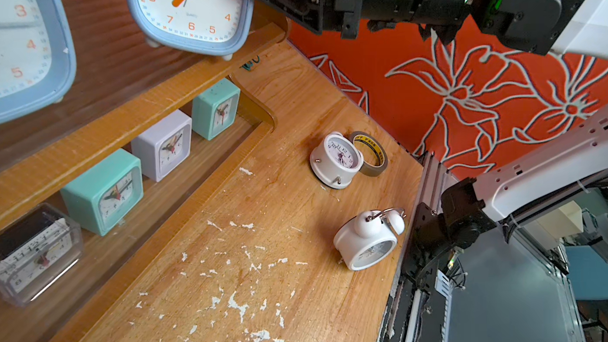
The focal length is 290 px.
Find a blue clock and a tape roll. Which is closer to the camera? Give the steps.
Blue clock: pixel (191, 14), depth ≈ 24.0 cm
Tape roll: pixel (371, 170), depth ≈ 59.3 cm
Compare the depths: 24.0 < 59.3
Answer: blue clock
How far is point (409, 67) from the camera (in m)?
0.708
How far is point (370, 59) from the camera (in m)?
0.731
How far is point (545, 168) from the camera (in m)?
0.408
